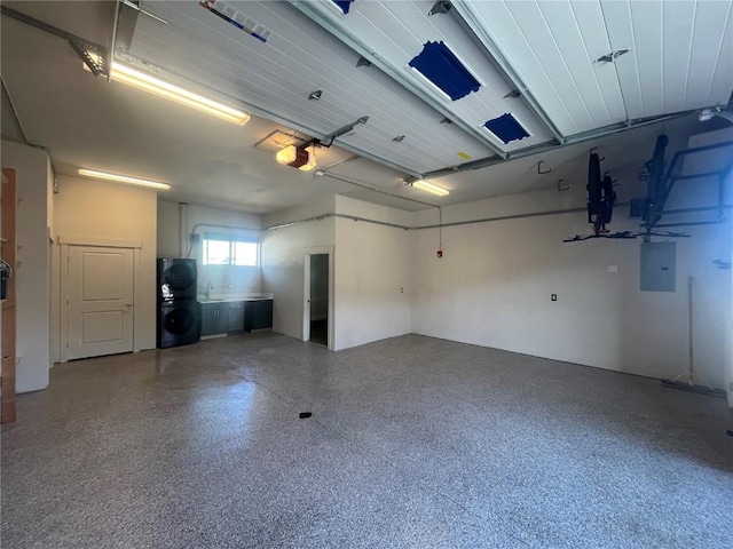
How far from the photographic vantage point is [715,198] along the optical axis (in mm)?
3861

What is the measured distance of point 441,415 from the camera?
10.3ft

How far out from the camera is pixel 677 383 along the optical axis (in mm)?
3980

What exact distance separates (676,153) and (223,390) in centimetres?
614

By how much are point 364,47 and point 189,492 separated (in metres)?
3.19

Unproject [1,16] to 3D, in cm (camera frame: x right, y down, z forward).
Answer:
(-218, -154, 177)

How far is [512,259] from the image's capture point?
570 cm

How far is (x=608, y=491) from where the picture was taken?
2.07 meters

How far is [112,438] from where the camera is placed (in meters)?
2.63

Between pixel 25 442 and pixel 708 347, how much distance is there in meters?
7.65

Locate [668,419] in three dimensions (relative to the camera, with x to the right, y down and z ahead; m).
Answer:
(3.16, 1.52, 3.10)

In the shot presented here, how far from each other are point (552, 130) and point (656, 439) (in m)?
3.09

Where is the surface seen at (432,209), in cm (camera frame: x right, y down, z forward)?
(156, -153, 700)

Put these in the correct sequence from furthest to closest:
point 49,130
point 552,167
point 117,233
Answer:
point 117,233 > point 552,167 > point 49,130

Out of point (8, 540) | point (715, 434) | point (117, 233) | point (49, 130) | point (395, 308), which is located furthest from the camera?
point (395, 308)

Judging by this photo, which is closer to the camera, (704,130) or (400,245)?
(704,130)

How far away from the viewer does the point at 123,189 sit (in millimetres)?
5301

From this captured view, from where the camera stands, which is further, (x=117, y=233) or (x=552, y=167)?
(x=117, y=233)

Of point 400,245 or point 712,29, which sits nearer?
point 712,29

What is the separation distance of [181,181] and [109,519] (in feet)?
15.8

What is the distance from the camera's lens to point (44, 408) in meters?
3.18

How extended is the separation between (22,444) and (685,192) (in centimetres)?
793

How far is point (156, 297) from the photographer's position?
571cm
